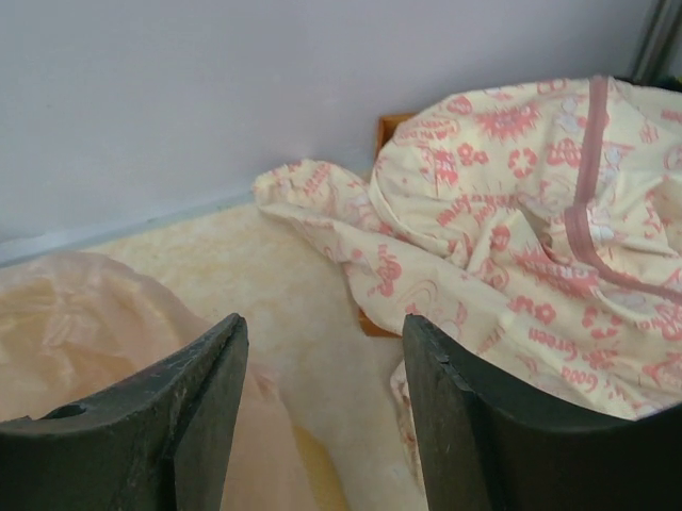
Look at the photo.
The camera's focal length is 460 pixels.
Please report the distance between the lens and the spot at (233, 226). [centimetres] 58.9 centimetres.
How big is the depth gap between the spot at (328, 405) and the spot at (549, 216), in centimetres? 8.7 centimetres.
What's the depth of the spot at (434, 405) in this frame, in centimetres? 10.6 centimetres.
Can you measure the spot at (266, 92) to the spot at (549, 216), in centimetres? 32.6 centimetres.
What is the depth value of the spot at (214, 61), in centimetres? 47.2 centimetres.
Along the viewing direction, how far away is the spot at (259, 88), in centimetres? 50.8 centimetres.
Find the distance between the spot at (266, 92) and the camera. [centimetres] 51.3 centimetres.
